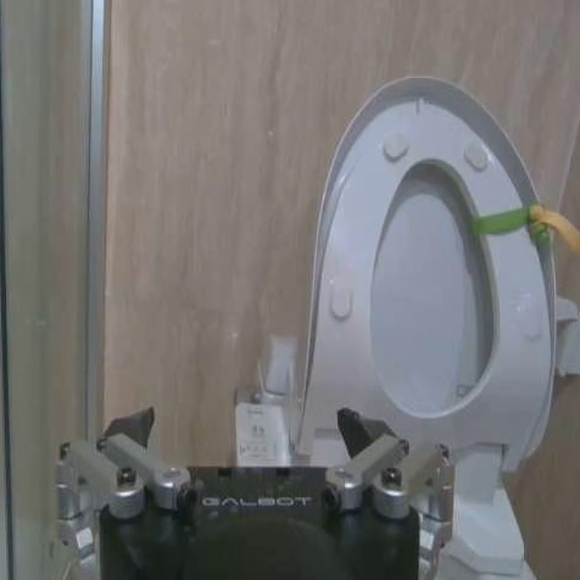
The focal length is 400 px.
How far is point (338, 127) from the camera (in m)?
0.875
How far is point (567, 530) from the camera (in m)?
0.871
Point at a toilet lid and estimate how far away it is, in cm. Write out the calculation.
Pixel: (435, 305)
Edges: (316, 260), (554, 280)
Size in pixels = √((554 − 316)² + (280 − 260)²) = 239 px
Physical size ≈ 37.0 cm
Distance = focal length × physical size ÷ size in pixels = 400 × 37.0 ÷ 239 = 61.9 cm
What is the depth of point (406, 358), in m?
0.662
